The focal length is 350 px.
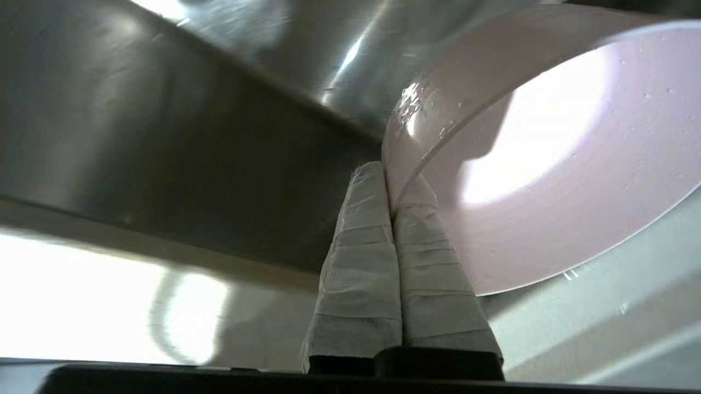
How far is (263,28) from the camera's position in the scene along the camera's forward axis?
0.994 ft

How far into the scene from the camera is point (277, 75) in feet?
1.077

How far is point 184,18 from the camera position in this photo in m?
0.278

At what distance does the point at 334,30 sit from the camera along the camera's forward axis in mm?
321

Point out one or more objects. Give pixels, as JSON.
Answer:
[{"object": "pale pink bowl", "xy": [547, 180]}]
